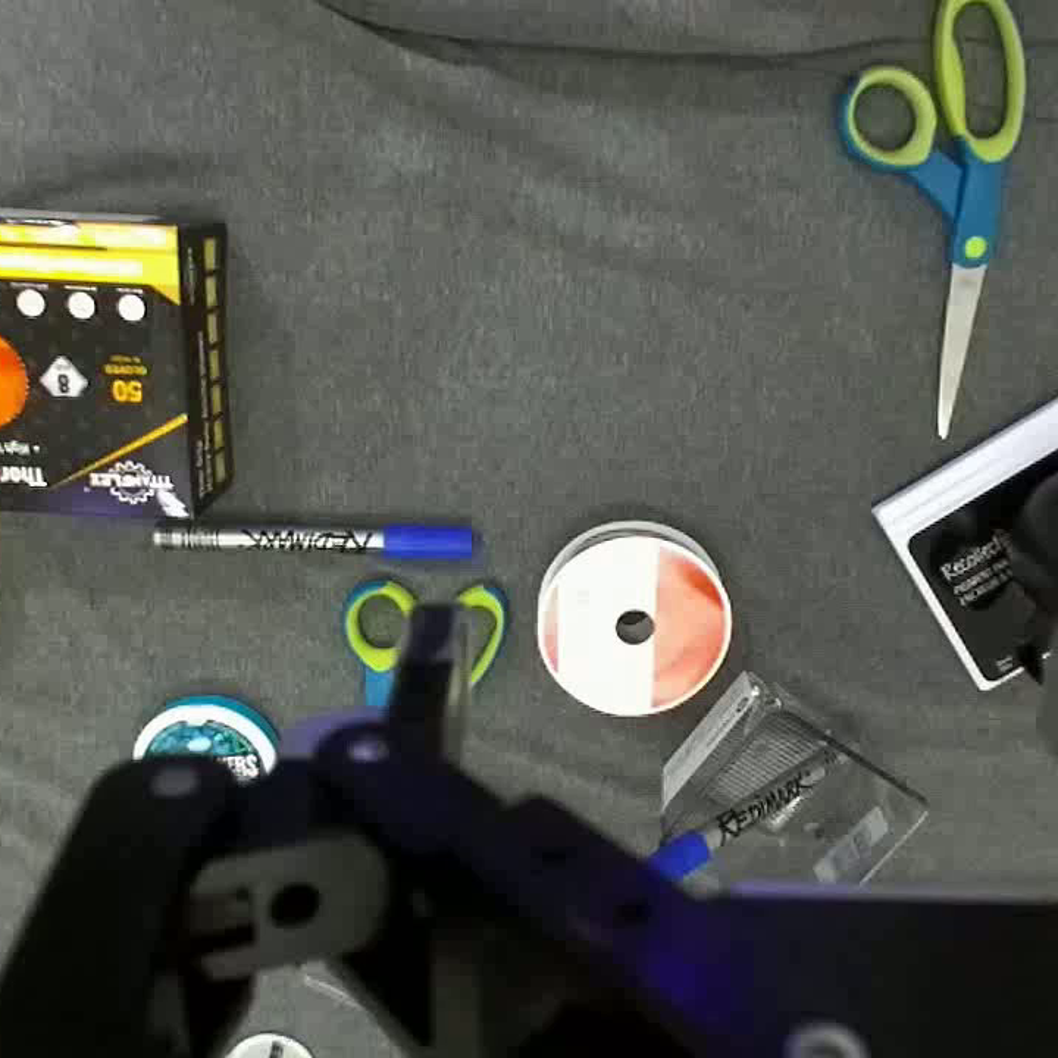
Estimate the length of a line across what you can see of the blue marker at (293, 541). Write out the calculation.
Physical size ~ 16.7 cm
Edge pixels: (153, 541), (475, 543)
Size in the image = sqrt((475 - 153)**2 + (543 - 541)**2) = 322 px
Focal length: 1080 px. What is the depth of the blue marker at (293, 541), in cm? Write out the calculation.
Depth = focal length * physical size / size in the image = 1080 * 16.7 / 322 = 56.0 cm
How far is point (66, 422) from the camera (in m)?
0.483
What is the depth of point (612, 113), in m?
0.497
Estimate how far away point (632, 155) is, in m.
0.504
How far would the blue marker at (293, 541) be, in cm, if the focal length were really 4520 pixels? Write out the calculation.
Depth = focal length * physical size / size in the image = 4520 * 16.7 / 322 = 234.4 cm
